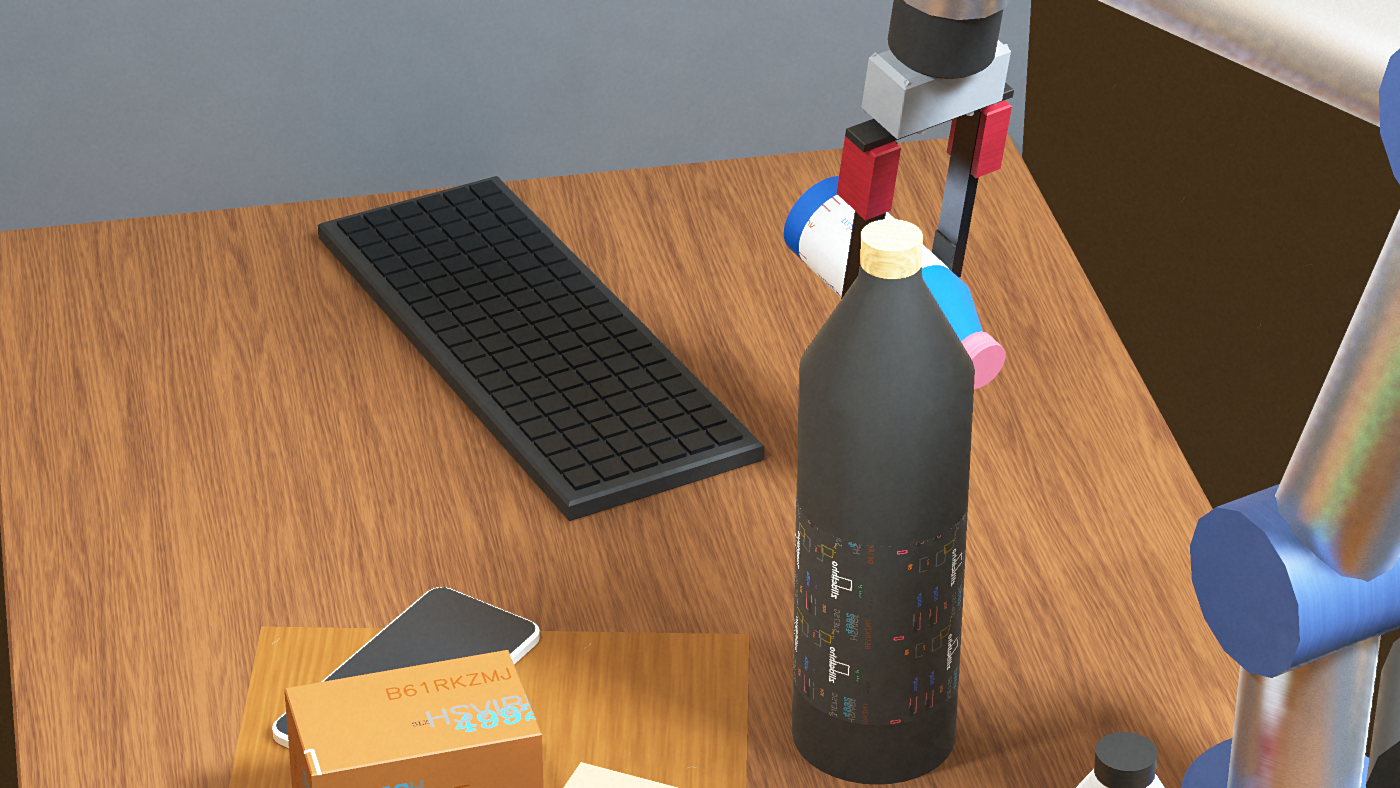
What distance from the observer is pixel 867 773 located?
1.92 metres

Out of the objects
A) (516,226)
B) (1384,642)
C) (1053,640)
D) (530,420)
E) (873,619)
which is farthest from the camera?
(1384,642)

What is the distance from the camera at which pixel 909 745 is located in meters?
1.91

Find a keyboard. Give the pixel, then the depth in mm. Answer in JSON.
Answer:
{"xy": [539, 347], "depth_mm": 2241}

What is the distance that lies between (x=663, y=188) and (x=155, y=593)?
1.741ft

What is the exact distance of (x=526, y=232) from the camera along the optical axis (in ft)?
7.72

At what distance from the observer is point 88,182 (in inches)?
93.68

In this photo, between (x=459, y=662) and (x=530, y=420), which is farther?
(x=530, y=420)

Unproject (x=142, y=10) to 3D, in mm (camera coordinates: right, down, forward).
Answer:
(-354, -243, 2319)

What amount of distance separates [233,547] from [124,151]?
384 millimetres

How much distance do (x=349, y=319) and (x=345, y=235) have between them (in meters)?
0.08

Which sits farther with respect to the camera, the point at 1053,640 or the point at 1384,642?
the point at 1384,642

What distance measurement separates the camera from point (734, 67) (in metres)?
2.43

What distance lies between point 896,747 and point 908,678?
0.148 ft

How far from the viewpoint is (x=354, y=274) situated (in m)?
2.33

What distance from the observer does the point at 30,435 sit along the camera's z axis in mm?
2191

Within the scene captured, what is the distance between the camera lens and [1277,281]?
357.8 cm

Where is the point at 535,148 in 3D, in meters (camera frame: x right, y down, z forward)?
(-0.109, -0.163, 2.432)
